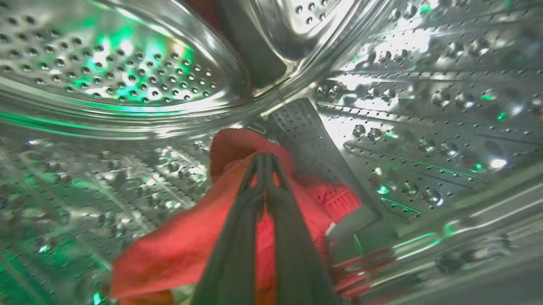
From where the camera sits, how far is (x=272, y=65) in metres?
0.302

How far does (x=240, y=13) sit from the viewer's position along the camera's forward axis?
0.239 m

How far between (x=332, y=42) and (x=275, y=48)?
80 mm

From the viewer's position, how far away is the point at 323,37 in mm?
285

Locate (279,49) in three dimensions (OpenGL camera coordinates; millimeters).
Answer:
(13, 134, -287)

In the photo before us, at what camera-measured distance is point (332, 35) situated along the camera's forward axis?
28.3cm

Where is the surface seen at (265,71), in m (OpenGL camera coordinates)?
(-0.007, 0.111, -0.306)

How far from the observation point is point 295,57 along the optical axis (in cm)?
30.1

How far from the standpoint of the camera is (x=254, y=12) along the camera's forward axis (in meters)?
0.240

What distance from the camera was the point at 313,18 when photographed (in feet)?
0.868

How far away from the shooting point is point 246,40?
0.879 ft

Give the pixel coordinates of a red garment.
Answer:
(182, 242)

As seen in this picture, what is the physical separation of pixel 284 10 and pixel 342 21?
0.081m

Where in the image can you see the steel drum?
[127,64]
